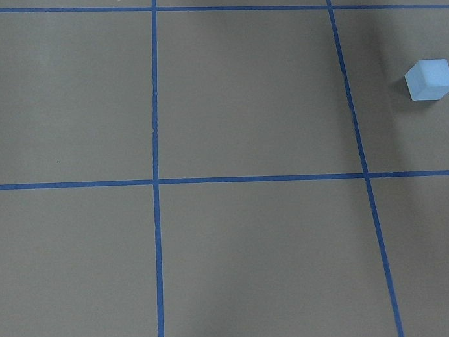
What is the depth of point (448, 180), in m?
0.860
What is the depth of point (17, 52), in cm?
93.2
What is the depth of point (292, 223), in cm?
81.3
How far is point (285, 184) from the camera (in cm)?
84.3
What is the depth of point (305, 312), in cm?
75.2
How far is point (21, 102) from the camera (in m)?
0.884
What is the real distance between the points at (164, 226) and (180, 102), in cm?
24.7
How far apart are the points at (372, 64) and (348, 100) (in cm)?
11.0
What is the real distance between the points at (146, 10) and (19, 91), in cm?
32.5
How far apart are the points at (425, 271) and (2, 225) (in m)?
0.748
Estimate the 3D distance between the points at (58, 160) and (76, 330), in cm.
29.7
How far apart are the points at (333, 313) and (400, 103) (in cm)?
44.6
